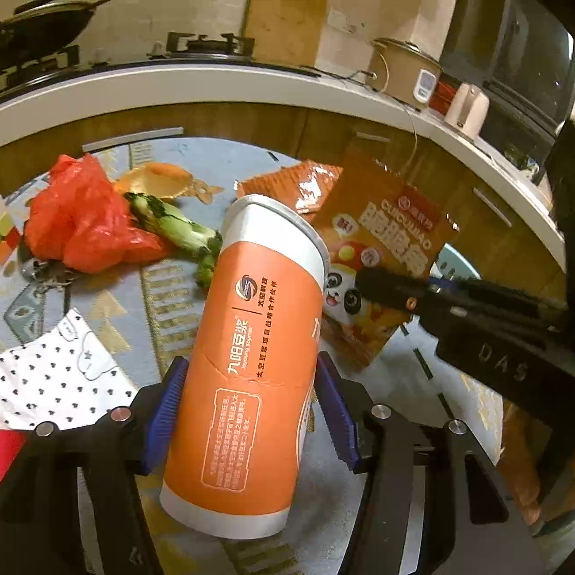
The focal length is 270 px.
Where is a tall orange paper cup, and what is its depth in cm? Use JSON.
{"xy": [252, 354], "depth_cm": 8.2}
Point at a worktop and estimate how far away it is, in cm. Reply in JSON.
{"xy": [327, 508], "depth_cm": 11.1}
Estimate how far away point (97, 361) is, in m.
0.133
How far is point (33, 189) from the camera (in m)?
0.231
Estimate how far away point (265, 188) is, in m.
0.209
